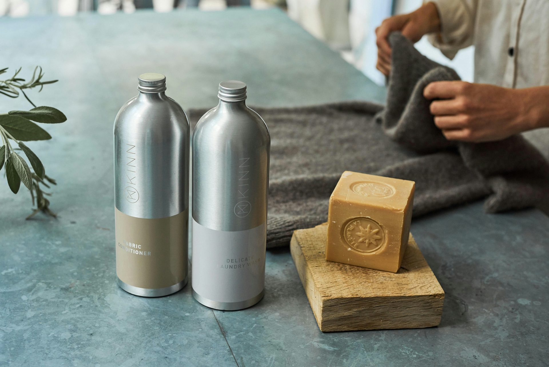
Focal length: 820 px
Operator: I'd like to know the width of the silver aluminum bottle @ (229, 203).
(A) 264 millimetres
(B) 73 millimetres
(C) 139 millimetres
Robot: B
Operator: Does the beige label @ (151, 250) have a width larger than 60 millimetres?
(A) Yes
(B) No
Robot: A
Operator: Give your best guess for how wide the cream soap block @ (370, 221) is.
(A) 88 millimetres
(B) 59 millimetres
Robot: A
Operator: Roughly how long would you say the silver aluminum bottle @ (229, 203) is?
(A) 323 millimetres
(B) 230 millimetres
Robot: B
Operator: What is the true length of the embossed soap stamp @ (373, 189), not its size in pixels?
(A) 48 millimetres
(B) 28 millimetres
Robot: A
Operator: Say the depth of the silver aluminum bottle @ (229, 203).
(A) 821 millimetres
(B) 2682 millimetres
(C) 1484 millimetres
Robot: A
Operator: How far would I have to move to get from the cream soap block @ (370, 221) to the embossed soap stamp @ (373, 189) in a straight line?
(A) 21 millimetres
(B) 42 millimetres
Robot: B
